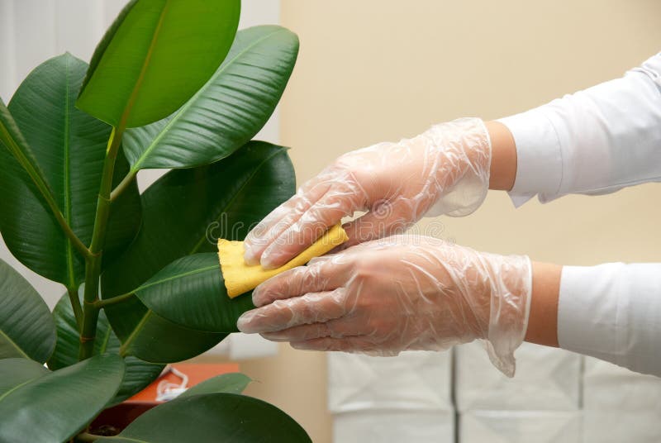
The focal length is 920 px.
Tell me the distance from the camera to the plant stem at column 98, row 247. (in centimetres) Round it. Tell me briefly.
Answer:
Estimated at 63 centimetres.
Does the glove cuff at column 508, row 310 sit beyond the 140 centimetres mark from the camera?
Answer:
No.
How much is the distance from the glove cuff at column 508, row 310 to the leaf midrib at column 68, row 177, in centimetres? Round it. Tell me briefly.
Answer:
~34 centimetres
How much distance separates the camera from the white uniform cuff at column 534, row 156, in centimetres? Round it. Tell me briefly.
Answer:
Roughly 79 centimetres from the viewpoint.
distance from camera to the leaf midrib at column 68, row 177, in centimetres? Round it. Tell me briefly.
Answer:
It's 66 centimetres away.
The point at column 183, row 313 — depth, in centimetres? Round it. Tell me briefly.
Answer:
Looks like 60 centimetres.
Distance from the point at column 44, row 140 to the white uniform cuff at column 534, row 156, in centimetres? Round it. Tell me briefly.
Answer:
Looks like 40 centimetres.
